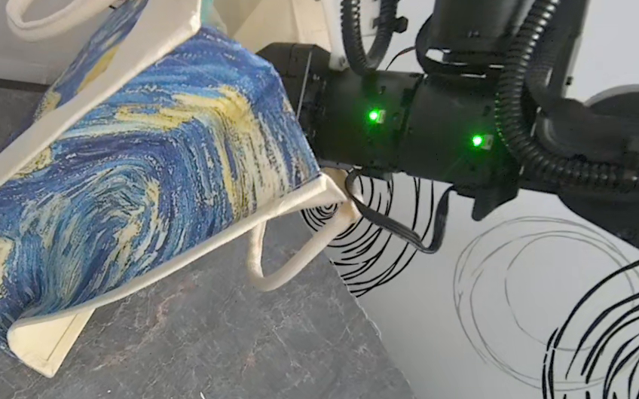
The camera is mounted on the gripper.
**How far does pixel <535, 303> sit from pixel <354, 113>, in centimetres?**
around 47.2 centimetres

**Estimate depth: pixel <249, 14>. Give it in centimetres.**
around 52.0 centimetres

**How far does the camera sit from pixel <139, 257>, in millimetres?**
around 312 millimetres

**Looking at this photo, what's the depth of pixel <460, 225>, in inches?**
around 29.3 inches

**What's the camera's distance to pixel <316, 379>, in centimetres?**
around 59.0 centimetres

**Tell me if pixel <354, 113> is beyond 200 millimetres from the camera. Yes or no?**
yes

